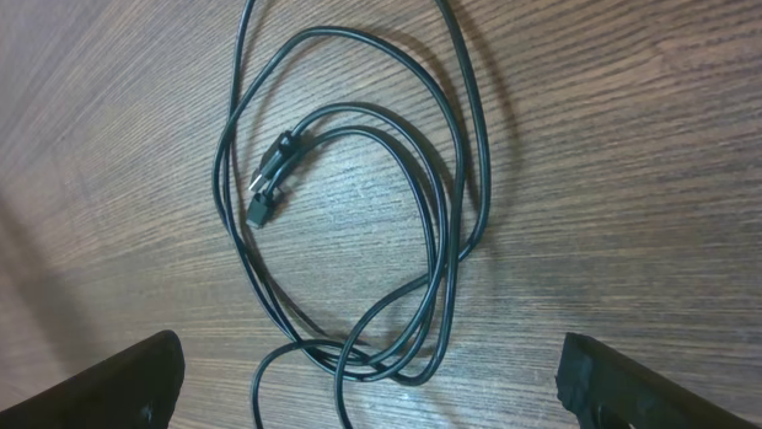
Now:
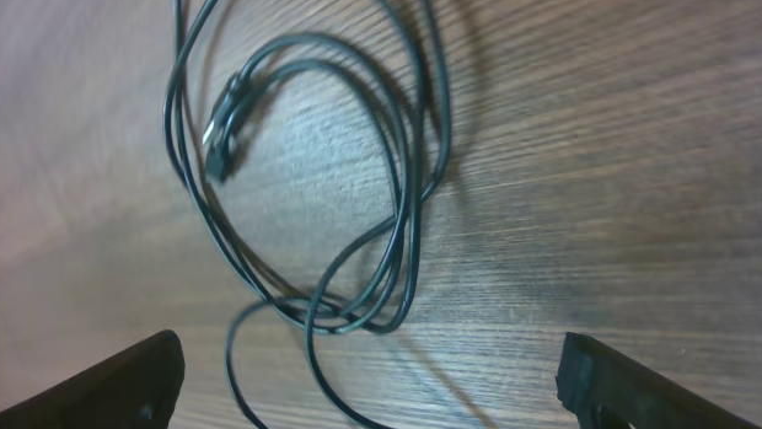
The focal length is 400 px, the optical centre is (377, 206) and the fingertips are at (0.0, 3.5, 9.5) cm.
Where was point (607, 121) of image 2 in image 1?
[633, 209]
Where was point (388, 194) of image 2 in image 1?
[424, 254]
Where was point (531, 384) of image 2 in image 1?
out of view
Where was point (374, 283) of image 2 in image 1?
[406, 335]
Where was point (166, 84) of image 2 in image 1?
[219, 133]
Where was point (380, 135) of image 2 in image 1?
[419, 200]
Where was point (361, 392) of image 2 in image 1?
out of view
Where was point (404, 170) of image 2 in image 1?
[441, 233]
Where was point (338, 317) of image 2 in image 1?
[367, 365]
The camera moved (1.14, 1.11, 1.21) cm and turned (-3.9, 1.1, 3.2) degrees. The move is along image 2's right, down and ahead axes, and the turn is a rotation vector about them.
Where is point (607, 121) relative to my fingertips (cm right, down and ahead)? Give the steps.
Same point in image 1: (633, 209)
Lens distortion: small
Without the rotation = (633, 209) rotated by (3.9, -1.1, -3.2) degrees = (622, 168)
Disparity in y = 168 - 121 = 47 px
Pixels from centre = 168 - 206 = -38 px
Depth = (focal length · move down - pixels from centre · move ahead) / disparity = (400 · 1.11 - (-38) · 1.21) / 47 = (444 - (-45.98)) / 47 = 489.98 / 47 = 10.4 cm
Right of the camera = (x - centre x) · depth / focal length = (607 - 377) · 10.4 / 400 = 6.0 cm
Down from the camera = (y - centre y) · depth / focal length = (121 - 206) · 10.4 / 400 = -2.2 cm
From the fingertips = (right, down, depth) - fingertips = (6.0, -2.2, 10.4) - (0.0, 3.5, 9.5) = (6.0, -5.7, 0.9) cm
Between the fingers? no
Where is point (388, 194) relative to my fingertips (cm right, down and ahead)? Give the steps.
Same point in image 1: (424, 254)
Lens distortion: small
Without the rotation = (424, 254) rotated by (3.9, -1.1, -3.2) degrees = (418, 224)
Disparity in x = 418 - 388 = 30 px
Pixels from centre = 418 - 377 = 41 px
Depth = (focal length · move right - pixels from centre · move ahead) / disparity = (400 · 1.14 - 41 · 1.21) / 30 = (456 - 49.61) / 30 = 406.39 / 30 = 13.5 cm
Right of the camera = (x - centre x) · depth / focal length = (388 - 377) · 13.5 / 400 = 0.4 cm
Down from the camera = (y - centre y) · depth / focal length = (194 - 206) · 13.5 / 400 = -0.4 cm
From the fingertips = (right, down, depth) - fingertips = (0.4, -0.4, 13.5) - (0.0, 3.5, 9.5) = (0.4, -3.9, 4.0) cm
Between the fingers? no
